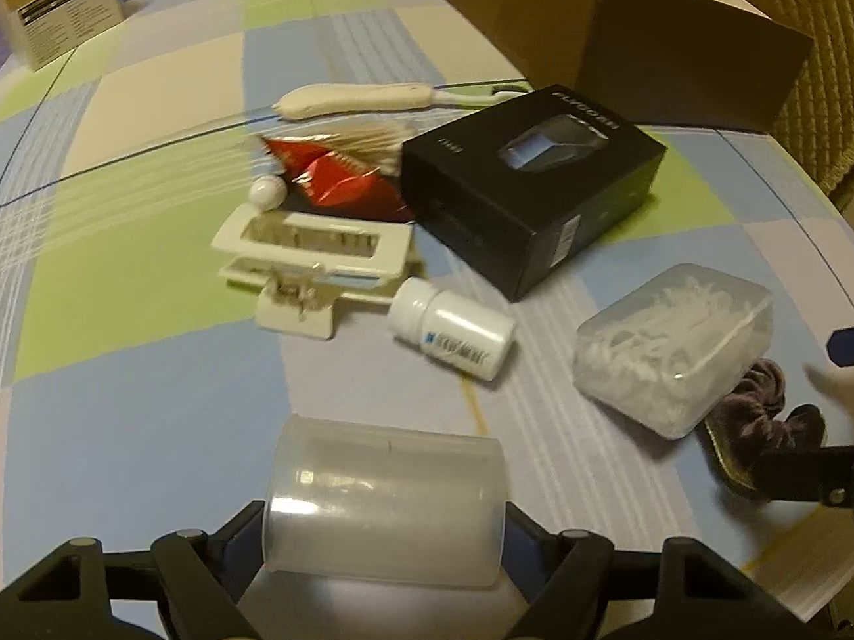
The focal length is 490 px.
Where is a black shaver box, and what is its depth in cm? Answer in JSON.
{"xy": [523, 181], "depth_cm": 19.2}
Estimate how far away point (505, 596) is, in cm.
16.1
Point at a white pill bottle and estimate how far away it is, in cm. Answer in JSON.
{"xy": [454, 329], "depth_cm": 18.3}
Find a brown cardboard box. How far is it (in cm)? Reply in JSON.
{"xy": [658, 54], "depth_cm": 23.0}
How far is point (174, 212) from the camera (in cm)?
25.3
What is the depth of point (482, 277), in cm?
22.4
